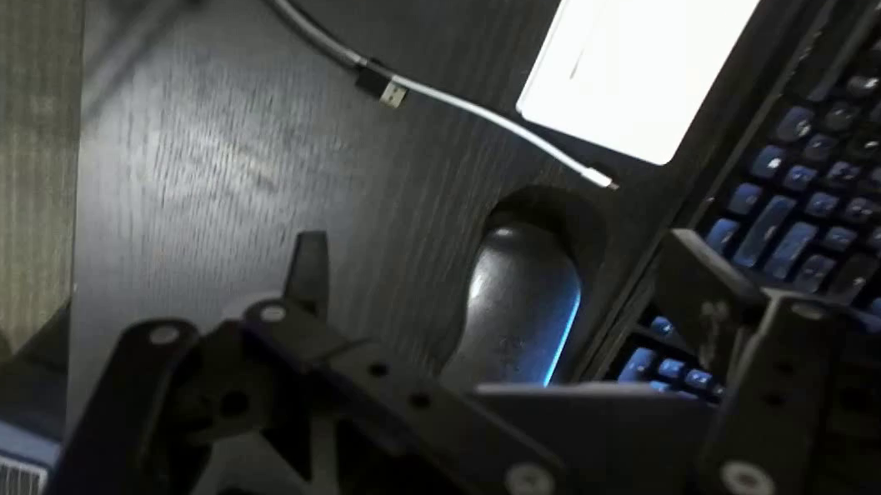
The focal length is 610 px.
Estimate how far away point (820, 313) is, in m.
0.115
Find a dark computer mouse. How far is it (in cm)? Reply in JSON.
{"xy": [525, 277], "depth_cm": 40.1}
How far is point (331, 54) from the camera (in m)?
0.374
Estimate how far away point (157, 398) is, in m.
0.091
